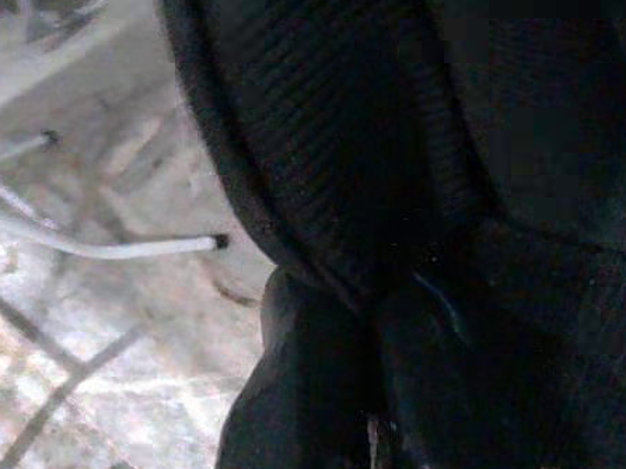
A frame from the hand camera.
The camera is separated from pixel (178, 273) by 94.0 cm.
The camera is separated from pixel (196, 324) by 88.3 cm.
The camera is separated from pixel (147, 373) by 83.8 cm.
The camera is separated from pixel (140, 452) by 76.7 cm.
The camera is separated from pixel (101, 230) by 100.3 cm.
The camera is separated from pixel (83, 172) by 109.7 cm.
